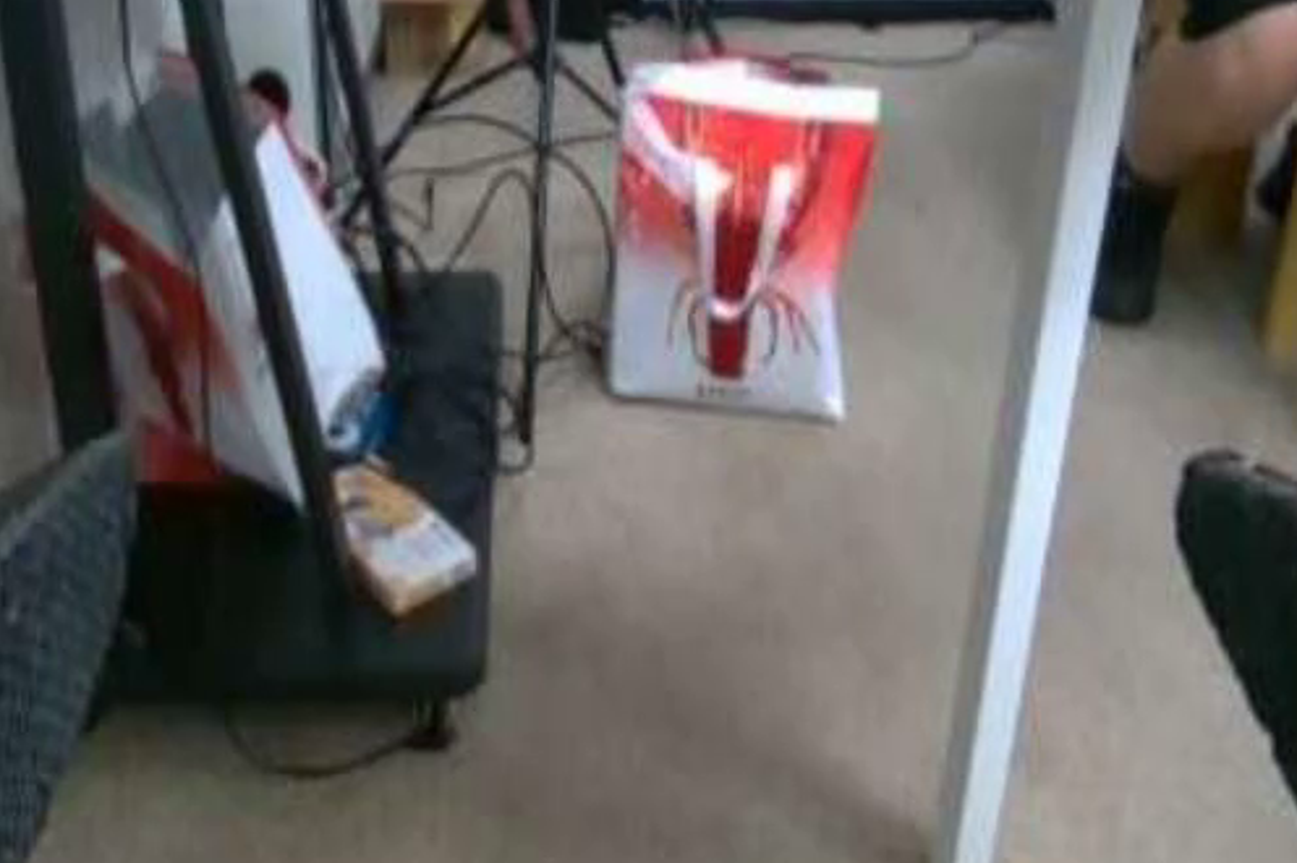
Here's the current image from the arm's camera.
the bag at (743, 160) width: 262 millimeters
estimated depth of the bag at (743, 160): 1461 millimeters
